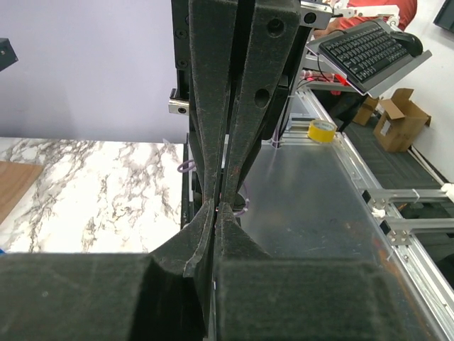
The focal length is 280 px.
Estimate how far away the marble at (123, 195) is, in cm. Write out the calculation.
Real span ≈ 38.1 cm
Endpoints: (24, 195), (180, 195)
Span in pixels = 180 − 24 = 156 px
Distance = focal length × real span ÷ span in pixels = 280 × 38.1 ÷ 156 = 68.4 cm
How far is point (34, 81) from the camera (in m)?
0.753
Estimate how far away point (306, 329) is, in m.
0.029
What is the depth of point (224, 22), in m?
0.123
